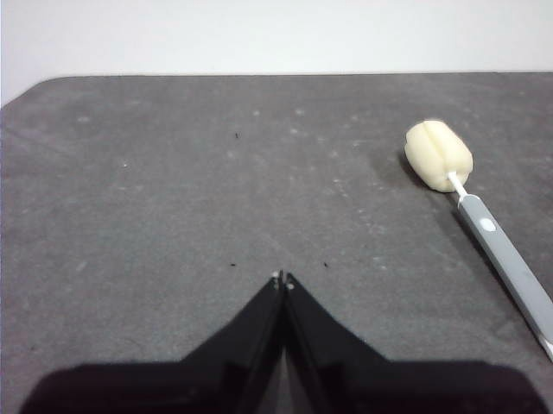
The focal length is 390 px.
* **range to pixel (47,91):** 25 in.
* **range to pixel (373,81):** 28 in.
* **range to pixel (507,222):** 14 in.
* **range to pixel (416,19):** 27 in.
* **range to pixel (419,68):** 29 in.
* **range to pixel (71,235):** 13 in.
